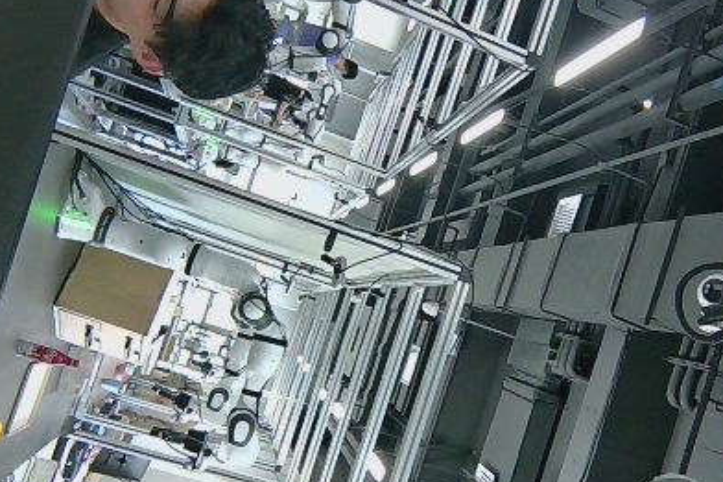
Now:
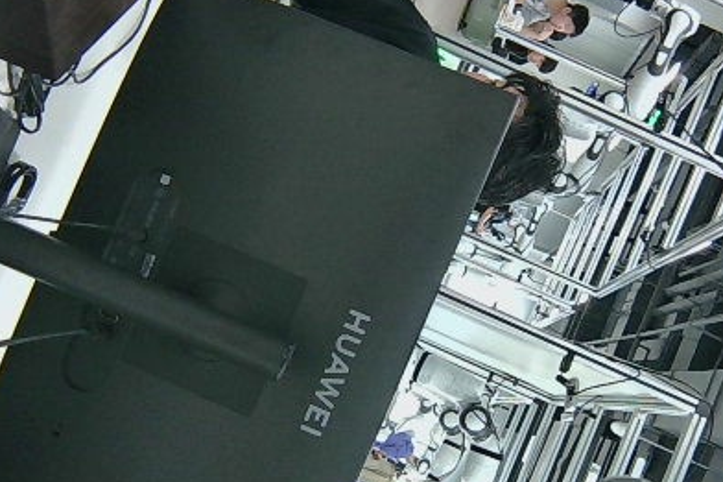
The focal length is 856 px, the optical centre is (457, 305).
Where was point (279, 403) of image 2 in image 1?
out of view
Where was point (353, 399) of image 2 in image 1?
out of view
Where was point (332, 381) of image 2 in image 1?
out of view
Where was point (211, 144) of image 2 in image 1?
out of view
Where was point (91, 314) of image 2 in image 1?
out of view
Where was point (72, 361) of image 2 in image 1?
out of view
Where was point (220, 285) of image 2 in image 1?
out of view
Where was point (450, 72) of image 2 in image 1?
out of view
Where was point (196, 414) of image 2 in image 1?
out of view
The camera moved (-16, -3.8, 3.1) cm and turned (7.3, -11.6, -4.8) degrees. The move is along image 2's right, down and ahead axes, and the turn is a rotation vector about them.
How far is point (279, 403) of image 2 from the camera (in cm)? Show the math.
Match in image 1: out of view, so can't triangulate
Depth ≈ 69.0 cm
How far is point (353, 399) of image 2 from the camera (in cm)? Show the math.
Match in image 1: out of view, so can't triangulate
Depth ≈ 69.1 cm
